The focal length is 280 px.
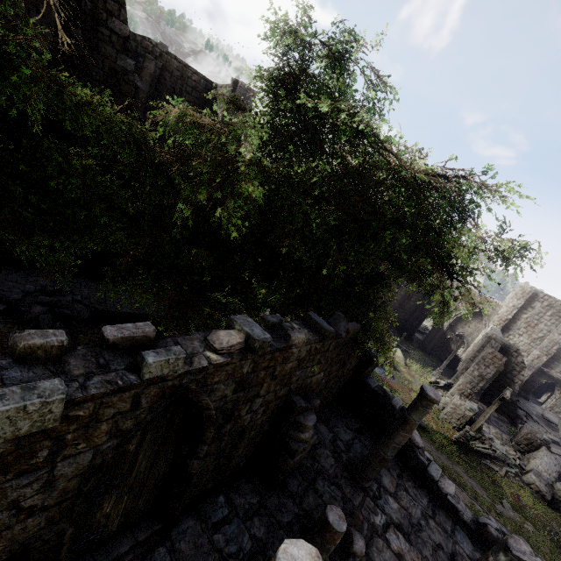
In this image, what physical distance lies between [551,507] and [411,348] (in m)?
19.0

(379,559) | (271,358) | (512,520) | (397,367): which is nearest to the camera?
(271,358)

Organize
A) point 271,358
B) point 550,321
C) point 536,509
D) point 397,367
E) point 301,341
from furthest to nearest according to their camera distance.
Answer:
point 550,321 > point 397,367 > point 536,509 > point 301,341 > point 271,358

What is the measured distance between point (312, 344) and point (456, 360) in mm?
38479

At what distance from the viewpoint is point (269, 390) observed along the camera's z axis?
6.11 metres

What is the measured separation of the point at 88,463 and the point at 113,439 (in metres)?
0.34

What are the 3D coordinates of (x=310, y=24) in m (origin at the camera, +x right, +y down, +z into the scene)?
(0.57, -4.87, 5.33)

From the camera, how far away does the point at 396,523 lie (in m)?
8.55

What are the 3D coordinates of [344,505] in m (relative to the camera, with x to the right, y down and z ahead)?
(1.91, 6.66, 8.31)

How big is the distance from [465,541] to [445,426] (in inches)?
456

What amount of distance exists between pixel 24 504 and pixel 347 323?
21.9ft

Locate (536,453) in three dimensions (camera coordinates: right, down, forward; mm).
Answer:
(17739, 11977, 19406)

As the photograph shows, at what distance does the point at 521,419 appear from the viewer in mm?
25203

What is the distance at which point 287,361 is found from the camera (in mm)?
6016

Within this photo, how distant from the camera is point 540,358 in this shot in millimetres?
31609

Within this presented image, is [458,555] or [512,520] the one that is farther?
[512,520]

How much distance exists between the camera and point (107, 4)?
34.6 feet

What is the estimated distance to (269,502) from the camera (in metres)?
7.39

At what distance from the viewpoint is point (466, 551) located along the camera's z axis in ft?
28.9

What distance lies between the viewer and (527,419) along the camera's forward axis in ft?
84.5

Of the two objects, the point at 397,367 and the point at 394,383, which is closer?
the point at 394,383

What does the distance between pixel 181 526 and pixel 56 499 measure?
3.92 metres

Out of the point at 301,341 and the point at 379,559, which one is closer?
the point at 301,341
